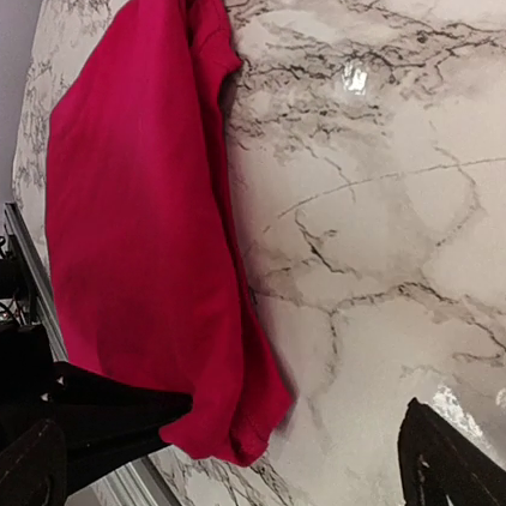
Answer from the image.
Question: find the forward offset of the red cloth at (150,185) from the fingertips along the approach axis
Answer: 9.7cm

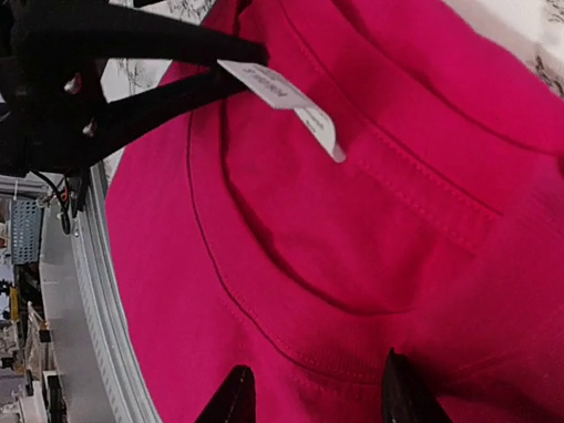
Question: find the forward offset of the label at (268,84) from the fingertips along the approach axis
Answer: 4.8cm

